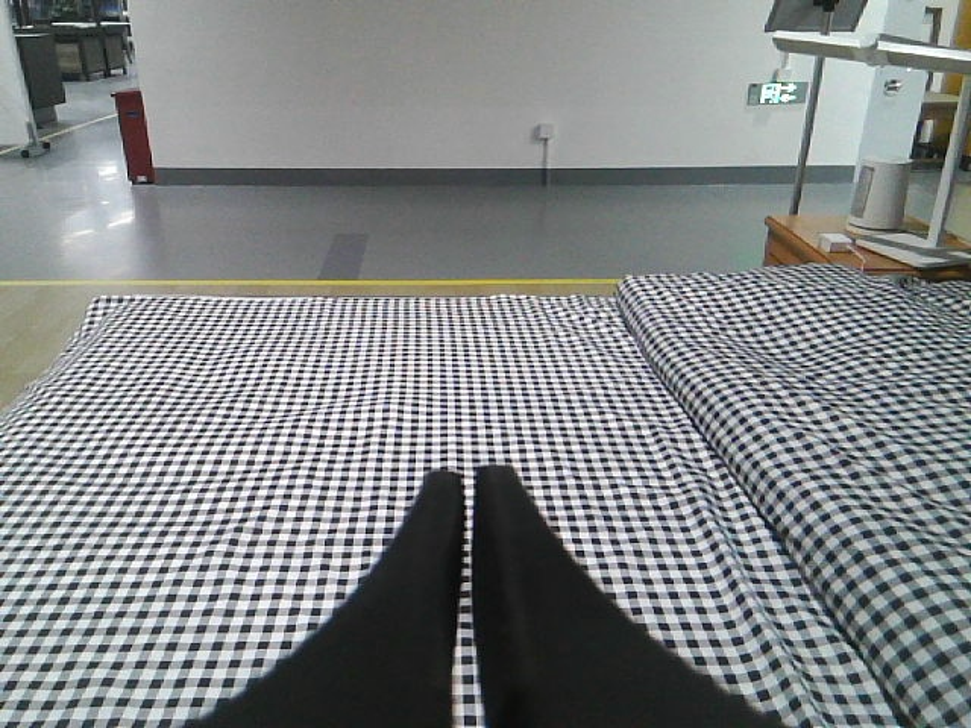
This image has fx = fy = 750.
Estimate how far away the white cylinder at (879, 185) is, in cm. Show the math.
Actual size ~ 17.5 cm
Edge pixels: (874, 229), (883, 159)
Size in pixels = sqrt((883 - 874)**2 + (229 - 159)**2) = 71 px
Depth = focal length * actual size / size in pixels = 750 * 17.5 / 71 = 184.9 cm
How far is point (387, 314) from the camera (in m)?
1.439
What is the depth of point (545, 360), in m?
1.251
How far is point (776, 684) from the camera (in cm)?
64.5
